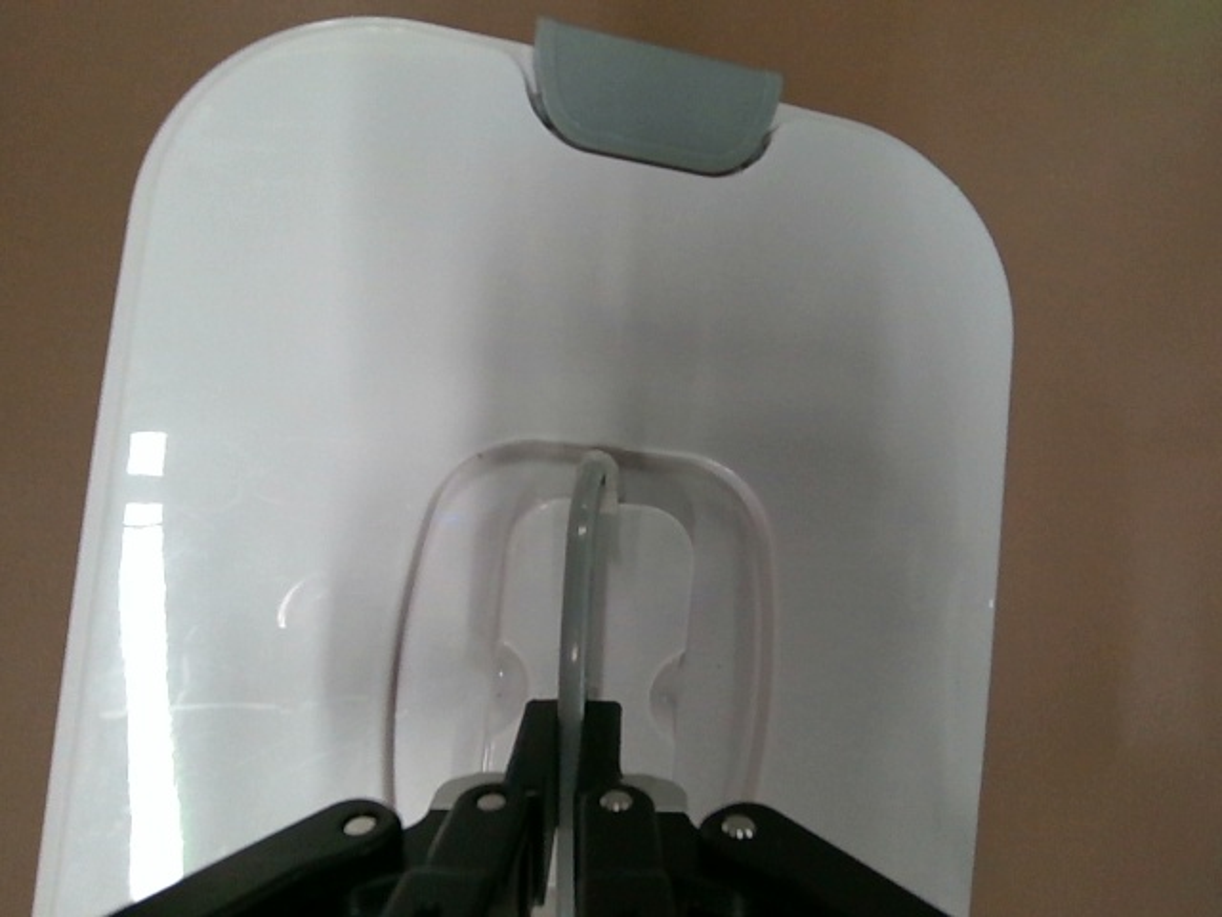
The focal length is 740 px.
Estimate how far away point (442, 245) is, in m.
0.202
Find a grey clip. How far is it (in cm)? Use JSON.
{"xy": [631, 100], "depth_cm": 21.1}
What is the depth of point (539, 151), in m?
0.207
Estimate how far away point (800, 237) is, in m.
0.221
